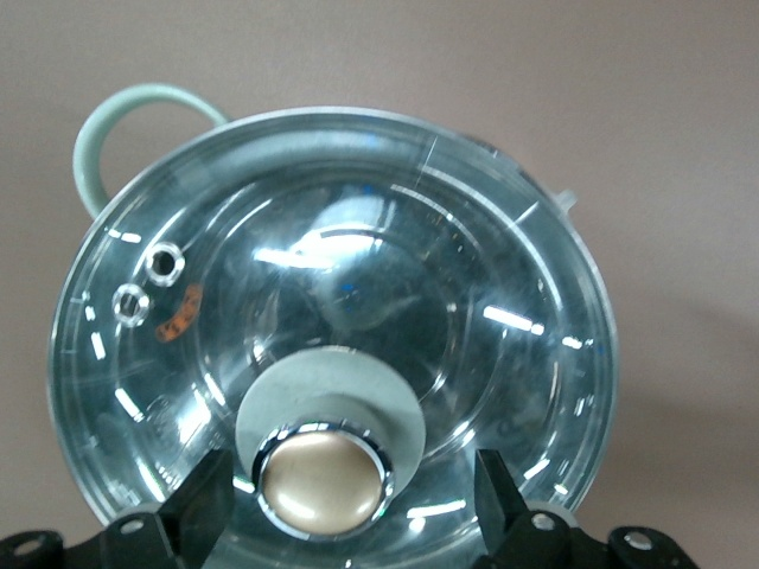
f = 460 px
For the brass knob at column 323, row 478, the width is 0.037 meters.
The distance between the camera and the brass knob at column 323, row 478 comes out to 0.142 meters.
